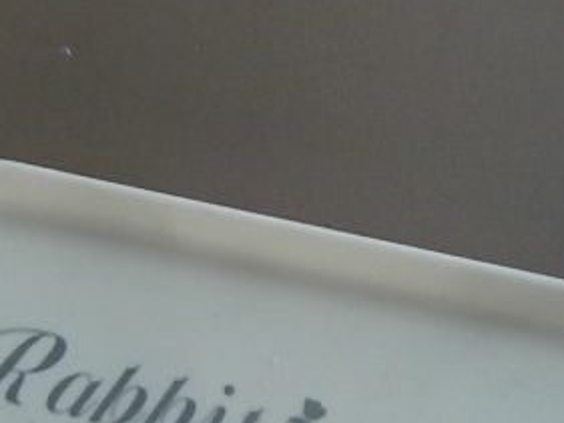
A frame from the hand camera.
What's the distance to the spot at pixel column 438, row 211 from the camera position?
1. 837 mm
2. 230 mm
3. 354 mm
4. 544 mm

2

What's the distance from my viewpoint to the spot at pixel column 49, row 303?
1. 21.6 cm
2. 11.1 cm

1

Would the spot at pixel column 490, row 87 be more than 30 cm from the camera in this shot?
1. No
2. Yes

1

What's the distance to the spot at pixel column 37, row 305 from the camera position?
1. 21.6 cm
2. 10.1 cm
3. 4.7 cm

1

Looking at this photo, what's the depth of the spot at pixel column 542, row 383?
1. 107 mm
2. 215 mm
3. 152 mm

2

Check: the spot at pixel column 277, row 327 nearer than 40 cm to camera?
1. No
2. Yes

2

